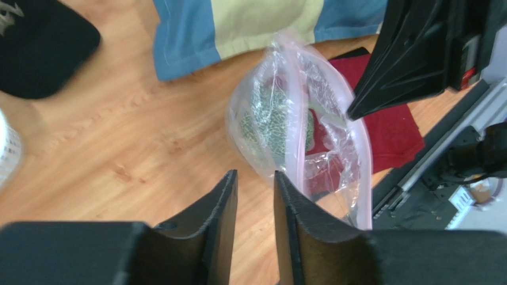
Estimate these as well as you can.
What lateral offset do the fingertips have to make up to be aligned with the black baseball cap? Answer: left by 0.313 meters
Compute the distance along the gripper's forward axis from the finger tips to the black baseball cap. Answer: 0.284 meters
